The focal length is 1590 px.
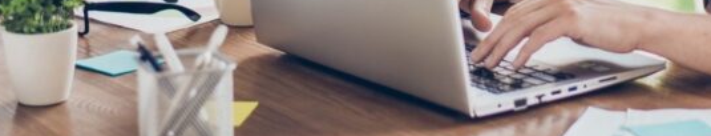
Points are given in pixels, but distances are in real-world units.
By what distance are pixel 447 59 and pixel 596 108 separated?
143 millimetres

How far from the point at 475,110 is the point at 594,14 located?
0.68 ft

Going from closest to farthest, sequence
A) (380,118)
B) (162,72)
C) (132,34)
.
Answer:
1. (162,72)
2. (380,118)
3. (132,34)

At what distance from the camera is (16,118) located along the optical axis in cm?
138

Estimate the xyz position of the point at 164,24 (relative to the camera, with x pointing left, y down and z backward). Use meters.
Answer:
(0.21, -0.05, -1.76)

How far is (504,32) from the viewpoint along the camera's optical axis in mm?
1471

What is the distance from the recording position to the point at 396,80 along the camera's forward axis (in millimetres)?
1419

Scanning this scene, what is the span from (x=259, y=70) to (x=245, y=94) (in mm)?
93

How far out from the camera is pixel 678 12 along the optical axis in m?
1.47

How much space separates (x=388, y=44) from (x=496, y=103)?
0.40ft

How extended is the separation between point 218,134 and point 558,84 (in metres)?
0.35

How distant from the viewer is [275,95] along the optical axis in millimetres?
1453

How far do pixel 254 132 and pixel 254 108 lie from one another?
82 mm

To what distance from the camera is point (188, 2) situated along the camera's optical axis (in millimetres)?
1870

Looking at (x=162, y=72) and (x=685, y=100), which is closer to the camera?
(x=162, y=72)

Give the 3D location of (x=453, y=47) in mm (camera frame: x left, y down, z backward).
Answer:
(-81, -17, -1308)

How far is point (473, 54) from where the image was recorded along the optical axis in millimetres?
1490

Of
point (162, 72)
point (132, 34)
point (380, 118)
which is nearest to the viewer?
point (162, 72)

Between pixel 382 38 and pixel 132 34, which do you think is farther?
pixel 132 34

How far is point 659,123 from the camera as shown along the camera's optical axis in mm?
1304

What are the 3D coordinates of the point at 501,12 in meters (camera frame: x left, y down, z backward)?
(-0.17, -0.06, -1.83)

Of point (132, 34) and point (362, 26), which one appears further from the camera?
point (132, 34)

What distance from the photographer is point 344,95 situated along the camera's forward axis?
1443 mm
